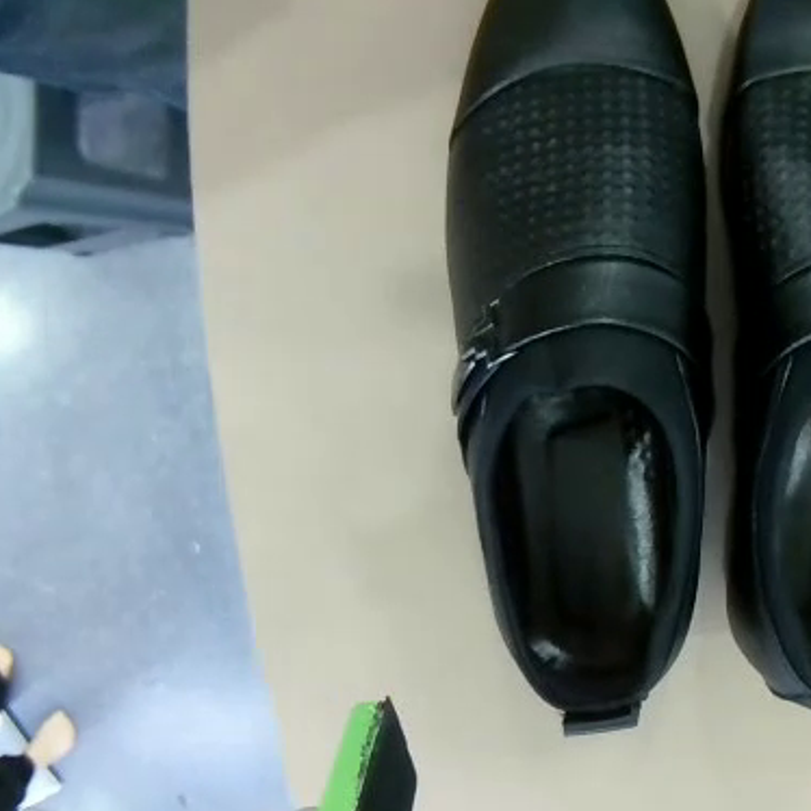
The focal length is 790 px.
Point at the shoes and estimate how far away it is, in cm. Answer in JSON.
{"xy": [586, 282], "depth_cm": 20.6}
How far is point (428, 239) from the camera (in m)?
0.291
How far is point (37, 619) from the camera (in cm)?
148.6
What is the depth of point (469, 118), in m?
0.247
